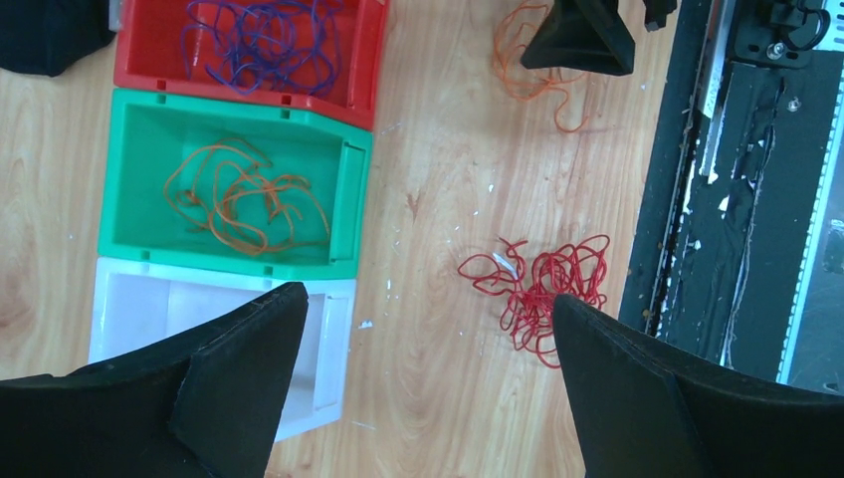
am i left of the black garment located at (54, 30) No
The black garment located at (54, 30): still ahead of the fingertips after they advance 33 cm in the direction they face? No
